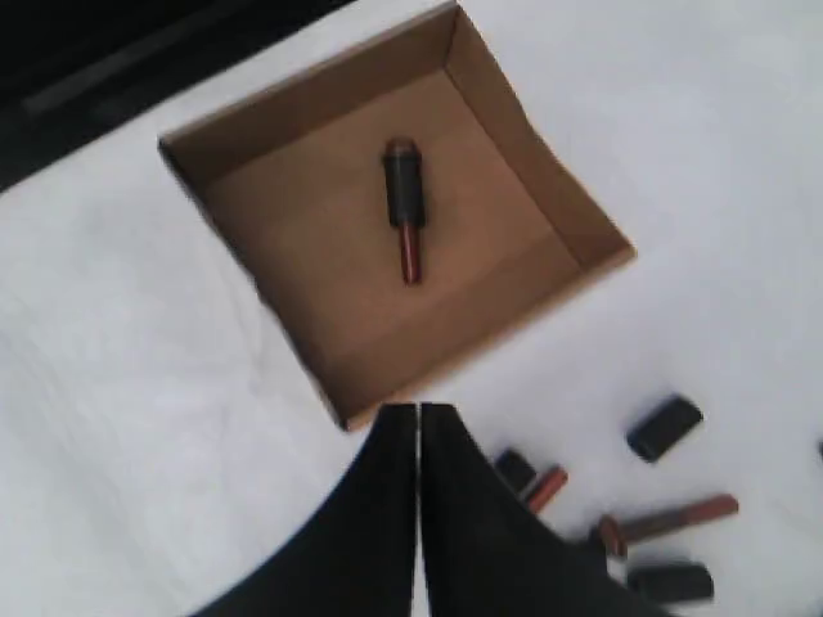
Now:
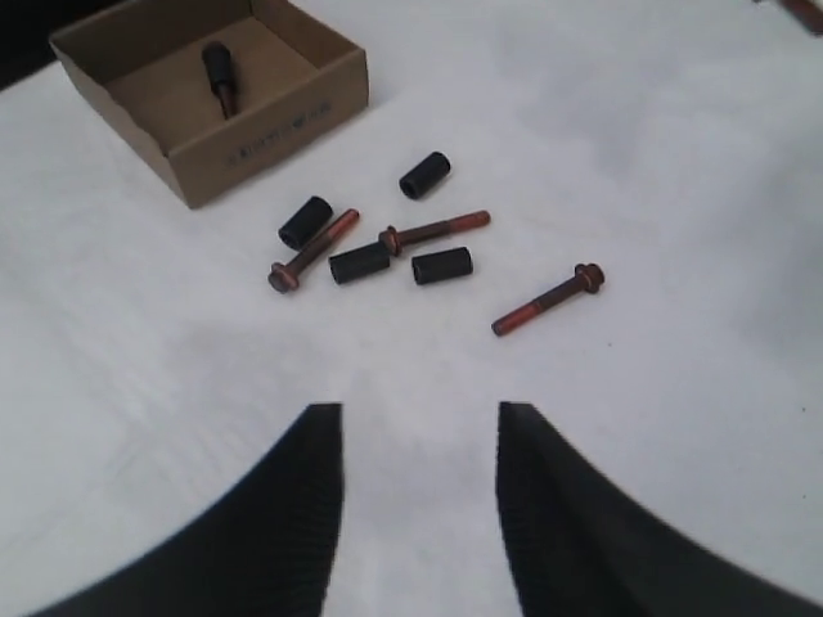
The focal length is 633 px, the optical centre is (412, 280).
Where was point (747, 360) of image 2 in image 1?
out of view
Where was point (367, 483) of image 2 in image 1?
out of view
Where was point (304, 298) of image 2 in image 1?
hidden
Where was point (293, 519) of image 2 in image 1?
on the gripper
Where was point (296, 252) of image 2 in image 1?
hidden
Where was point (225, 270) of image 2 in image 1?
hidden
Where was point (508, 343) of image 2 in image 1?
out of view
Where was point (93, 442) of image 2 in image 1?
out of view
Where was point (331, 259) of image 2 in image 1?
hidden
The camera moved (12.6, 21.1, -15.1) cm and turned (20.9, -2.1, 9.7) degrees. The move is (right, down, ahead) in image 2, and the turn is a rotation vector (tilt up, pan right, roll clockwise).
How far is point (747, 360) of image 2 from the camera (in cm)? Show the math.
Match in image 1: out of view, so can't triangulate
Depth ≈ 35.5 cm
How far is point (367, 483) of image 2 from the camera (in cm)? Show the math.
Match in image 1: out of view, so can't triangulate
Depth ≈ 31.8 cm
